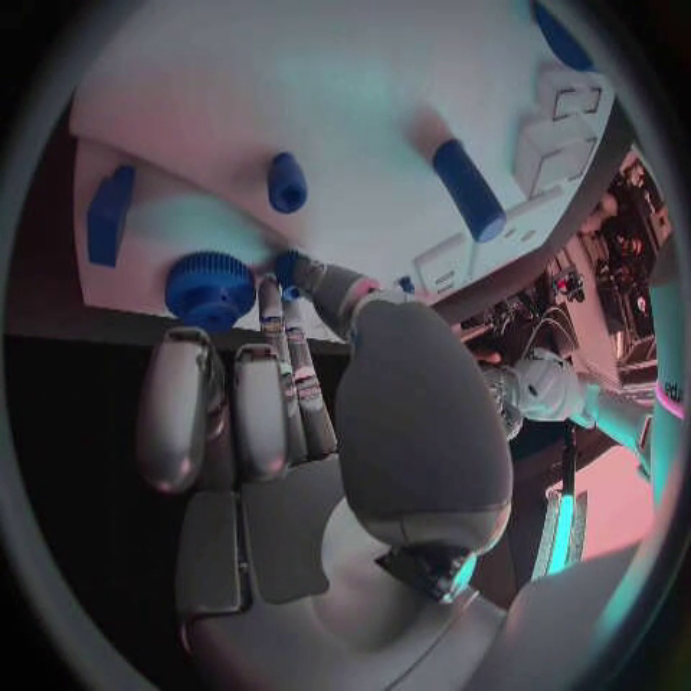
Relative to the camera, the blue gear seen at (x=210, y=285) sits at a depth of 9.7 centimetres.
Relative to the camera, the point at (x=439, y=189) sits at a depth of 8.7 centimetres.
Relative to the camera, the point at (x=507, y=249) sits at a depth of 18.0 centimetres.
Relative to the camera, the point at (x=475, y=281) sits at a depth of 26.8 centimetres.
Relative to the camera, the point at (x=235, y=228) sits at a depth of 8.4 centimetres.
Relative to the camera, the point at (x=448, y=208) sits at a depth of 10.5 centimetres.
